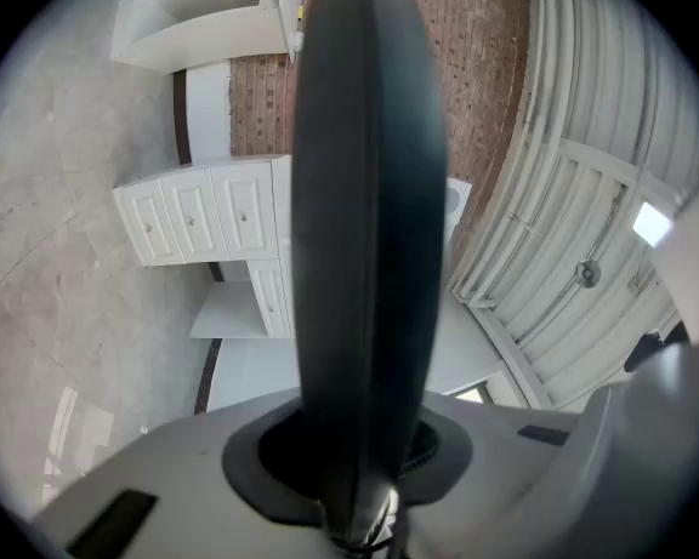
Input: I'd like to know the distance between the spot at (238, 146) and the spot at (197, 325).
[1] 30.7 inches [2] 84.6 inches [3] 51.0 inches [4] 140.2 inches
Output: 3
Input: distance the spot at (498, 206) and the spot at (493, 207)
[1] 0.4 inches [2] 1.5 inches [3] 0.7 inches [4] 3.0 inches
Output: 4
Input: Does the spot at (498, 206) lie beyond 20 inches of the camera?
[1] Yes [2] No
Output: 1
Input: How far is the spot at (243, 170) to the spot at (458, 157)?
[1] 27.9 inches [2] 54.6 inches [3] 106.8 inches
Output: 2
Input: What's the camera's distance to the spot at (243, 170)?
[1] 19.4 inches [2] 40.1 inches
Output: 1
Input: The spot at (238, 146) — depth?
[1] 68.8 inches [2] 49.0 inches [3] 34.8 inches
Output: 3
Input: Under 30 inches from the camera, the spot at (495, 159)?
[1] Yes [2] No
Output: 2
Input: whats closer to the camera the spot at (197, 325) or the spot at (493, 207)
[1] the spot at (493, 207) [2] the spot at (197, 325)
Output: 2
